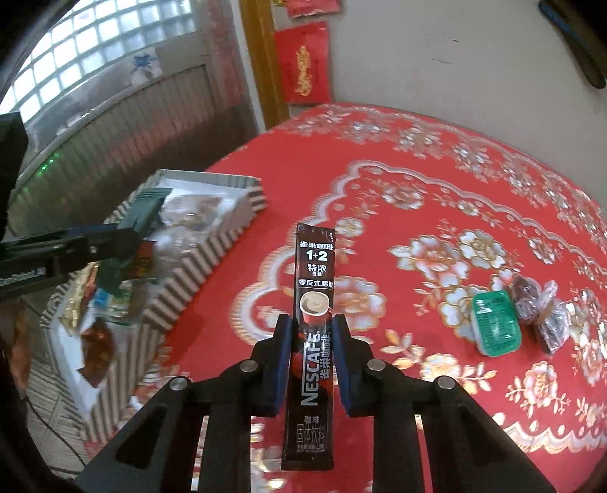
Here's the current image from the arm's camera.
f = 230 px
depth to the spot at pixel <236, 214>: 21.7 centimetres
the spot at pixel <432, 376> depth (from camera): 13.4 centimetres
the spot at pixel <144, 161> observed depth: 40.2 centimetres
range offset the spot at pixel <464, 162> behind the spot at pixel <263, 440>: 17.2 centimetres
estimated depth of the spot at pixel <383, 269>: 19.3 centimetres
